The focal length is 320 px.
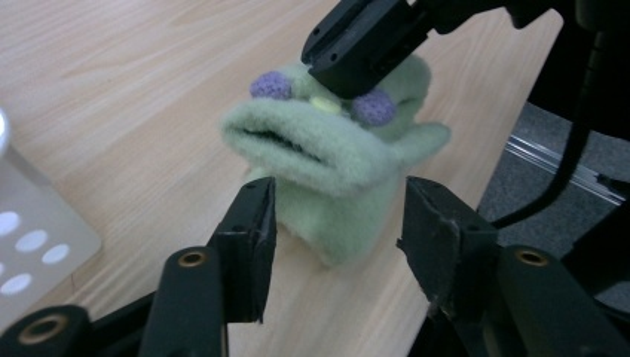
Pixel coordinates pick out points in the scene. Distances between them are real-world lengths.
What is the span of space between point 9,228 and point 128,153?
0.277 ft

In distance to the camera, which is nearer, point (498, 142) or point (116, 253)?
point (116, 253)

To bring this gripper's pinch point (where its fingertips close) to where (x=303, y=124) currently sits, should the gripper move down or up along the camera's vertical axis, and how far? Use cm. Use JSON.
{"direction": "up", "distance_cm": 2.6}

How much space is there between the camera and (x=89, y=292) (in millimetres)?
141

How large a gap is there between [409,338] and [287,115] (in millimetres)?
112

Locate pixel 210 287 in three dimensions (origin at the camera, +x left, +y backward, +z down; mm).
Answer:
(20, -62, 21)

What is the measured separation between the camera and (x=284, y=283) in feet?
0.500

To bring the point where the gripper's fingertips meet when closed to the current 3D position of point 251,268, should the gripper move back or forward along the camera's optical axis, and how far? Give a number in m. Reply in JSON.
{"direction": "back", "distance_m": 0.040}

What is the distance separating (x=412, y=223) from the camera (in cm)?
9.3

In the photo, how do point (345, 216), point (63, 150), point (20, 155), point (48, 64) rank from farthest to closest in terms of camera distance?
point (48, 64)
point (63, 150)
point (345, 216)
point (20, 155)

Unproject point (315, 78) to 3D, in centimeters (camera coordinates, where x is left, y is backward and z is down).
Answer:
(0.0, -12.0, -3.7)

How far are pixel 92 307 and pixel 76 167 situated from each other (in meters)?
0.079

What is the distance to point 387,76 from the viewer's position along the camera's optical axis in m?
0.129

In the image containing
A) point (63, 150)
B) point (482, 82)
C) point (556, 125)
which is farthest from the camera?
point (556, 125)

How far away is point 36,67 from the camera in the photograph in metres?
0.212

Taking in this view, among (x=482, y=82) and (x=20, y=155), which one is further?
(x=482, y=82)

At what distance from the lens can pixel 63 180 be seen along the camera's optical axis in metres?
0.169

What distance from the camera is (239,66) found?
0.232 meters

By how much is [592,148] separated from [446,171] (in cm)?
123.5

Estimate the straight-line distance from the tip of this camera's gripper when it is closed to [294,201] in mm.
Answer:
38

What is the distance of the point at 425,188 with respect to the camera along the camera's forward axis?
3.56 inches

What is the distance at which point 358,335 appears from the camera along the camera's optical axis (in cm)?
14.3

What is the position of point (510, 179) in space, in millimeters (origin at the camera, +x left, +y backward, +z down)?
(-597, -981, 1)

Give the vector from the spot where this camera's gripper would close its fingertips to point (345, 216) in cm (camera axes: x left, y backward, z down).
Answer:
(-0.4, -3.0, 0.9)

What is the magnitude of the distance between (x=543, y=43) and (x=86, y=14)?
381 millimetres

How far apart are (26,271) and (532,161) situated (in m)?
1.219

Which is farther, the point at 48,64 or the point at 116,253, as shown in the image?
the point at 48,64
